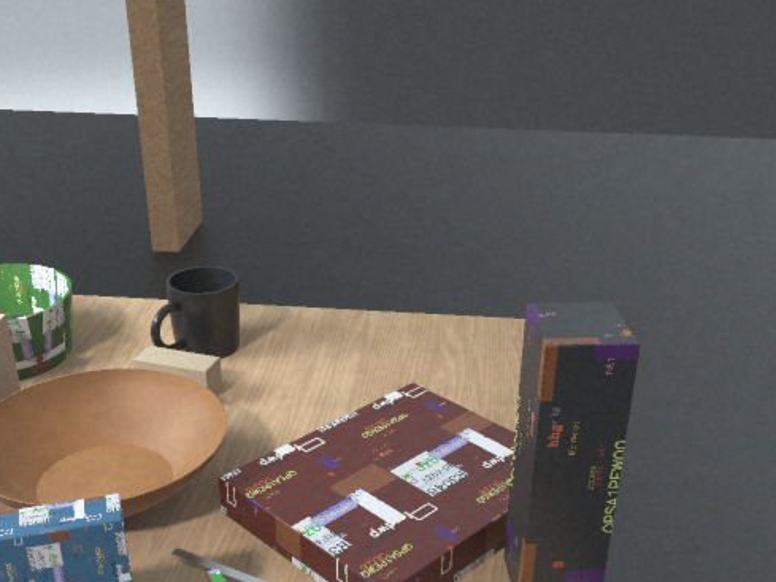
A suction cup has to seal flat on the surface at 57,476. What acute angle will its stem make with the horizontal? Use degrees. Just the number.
90

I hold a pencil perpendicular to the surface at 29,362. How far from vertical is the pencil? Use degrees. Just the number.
82

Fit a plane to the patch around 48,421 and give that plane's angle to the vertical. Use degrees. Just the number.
46

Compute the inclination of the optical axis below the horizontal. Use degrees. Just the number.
24

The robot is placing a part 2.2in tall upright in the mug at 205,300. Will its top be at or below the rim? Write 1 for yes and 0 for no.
1

